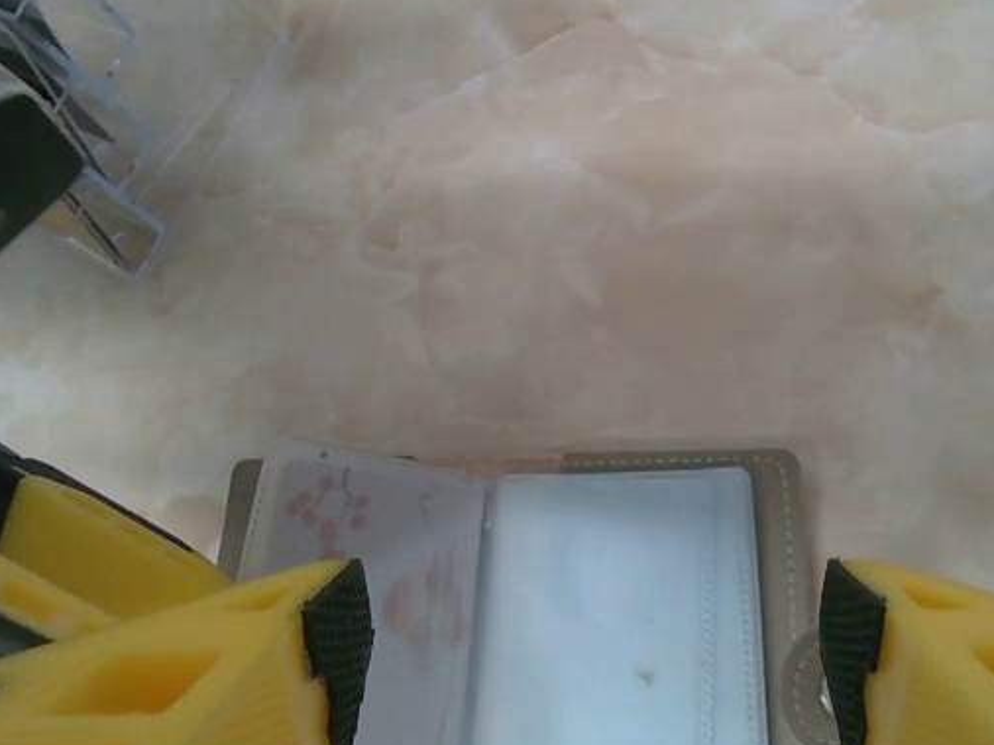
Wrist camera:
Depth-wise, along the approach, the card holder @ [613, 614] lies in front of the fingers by 6 centimetres.
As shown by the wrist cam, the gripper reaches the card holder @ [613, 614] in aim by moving down.
